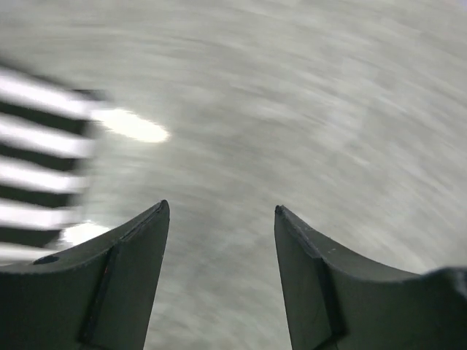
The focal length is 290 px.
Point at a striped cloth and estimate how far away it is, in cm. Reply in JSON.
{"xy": [46, 122], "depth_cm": 28.1}
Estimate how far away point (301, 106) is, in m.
0.353
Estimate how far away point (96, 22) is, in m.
0.287
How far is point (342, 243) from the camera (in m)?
0.384
